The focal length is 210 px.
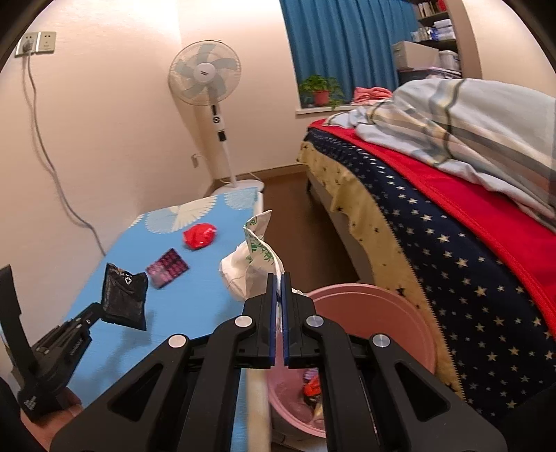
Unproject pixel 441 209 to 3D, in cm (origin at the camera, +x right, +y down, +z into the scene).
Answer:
(21.5, -2.5, 21.9)

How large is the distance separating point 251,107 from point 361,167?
4.135 ft

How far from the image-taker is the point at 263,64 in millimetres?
1204

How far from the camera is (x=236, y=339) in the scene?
7.0cm

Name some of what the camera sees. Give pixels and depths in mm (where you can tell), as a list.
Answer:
- black wrapper [125,299]: 214 mm
- magenta patterned packet [168,267]: 373 mm
- standing fan [209,80]: 970 mm
- cable [52,167]
- pink bin [375,313]: 328 mm
- red crumpled wrapper [200,235]: 455 mm

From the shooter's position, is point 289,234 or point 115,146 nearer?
point 115,146

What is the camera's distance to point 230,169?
4.660ft

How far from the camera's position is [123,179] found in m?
0.597

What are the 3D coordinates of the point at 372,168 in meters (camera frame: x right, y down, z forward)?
(0.180, -0.114, 0.366)

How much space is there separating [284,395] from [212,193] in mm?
1437

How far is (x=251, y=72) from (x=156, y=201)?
3.714 feet

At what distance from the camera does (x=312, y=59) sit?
1642 mm

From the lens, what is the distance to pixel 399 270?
311mm

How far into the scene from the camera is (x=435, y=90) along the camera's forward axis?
301mm

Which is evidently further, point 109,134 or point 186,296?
point 109,134

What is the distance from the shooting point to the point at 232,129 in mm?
1445

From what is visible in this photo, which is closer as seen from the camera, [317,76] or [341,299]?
[341,299]

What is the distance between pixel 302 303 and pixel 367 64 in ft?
8.251
